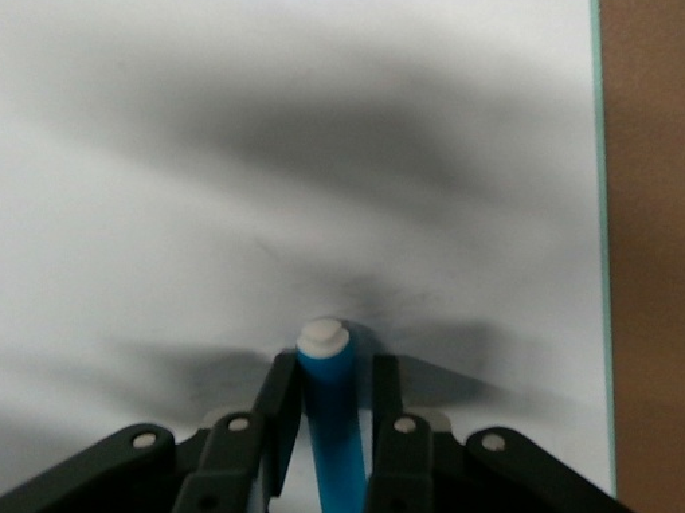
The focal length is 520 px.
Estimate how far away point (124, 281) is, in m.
0.156
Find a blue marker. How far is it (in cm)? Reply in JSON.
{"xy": [332, 414], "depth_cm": 15.1}
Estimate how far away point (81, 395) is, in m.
0.166
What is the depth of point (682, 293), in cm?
15.8
